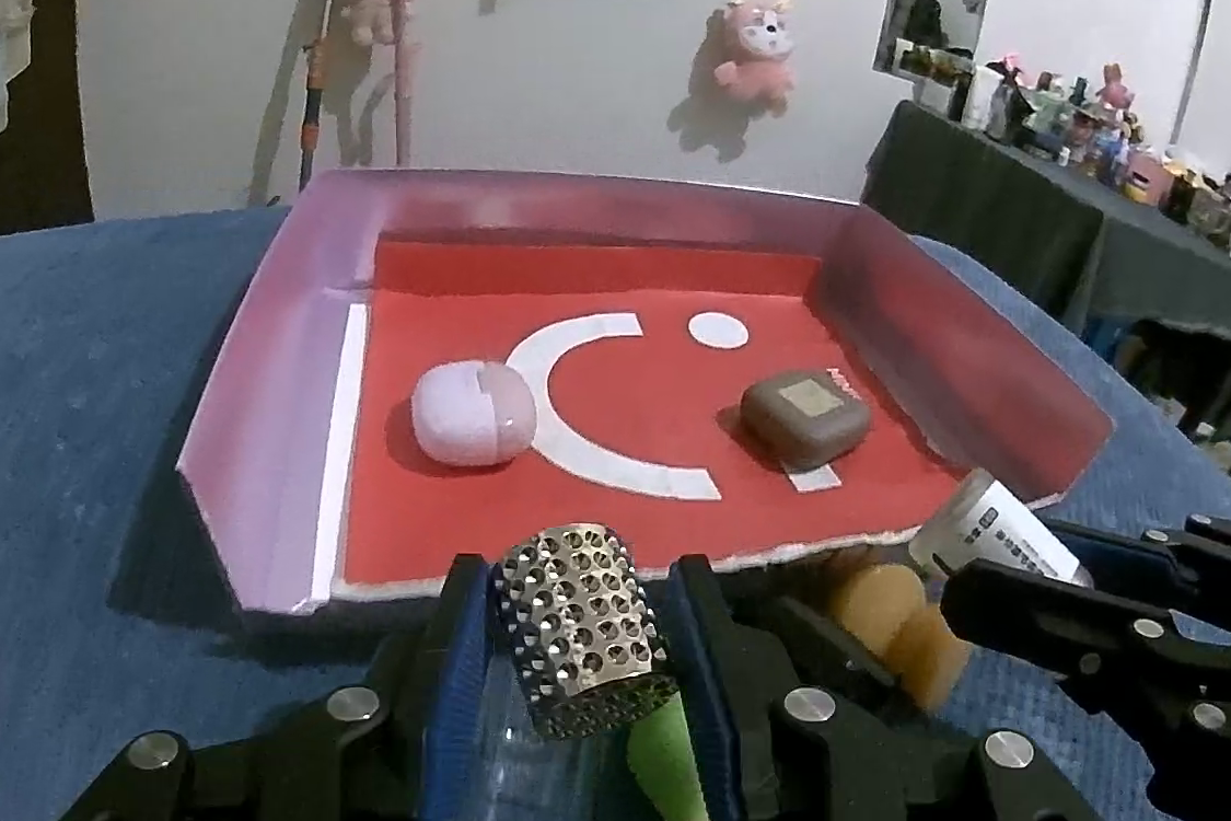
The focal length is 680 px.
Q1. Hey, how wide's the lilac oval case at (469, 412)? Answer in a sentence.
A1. For the lilac oval case at (469, 412), the width is 4.6 centimetres.

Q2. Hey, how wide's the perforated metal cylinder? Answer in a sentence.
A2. The perforated metal cylinder is roughly 2.3 centimetres across.

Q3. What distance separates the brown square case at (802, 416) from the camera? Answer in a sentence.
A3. Seen from the camera, the brown square case at (802, 416) lies at a depth of 26.8 centimetres.

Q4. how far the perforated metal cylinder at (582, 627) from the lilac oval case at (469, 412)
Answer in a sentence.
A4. The actual distance between the perforated metal cylinder and the lilac oval case at (469, 412) is close to 14.8 centimetres.

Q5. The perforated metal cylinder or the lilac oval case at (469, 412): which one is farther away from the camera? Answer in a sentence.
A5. Of the pair the perforated metal cylinder and the lilac oval case at (469, 412), the one farther out is the lilac oval case.

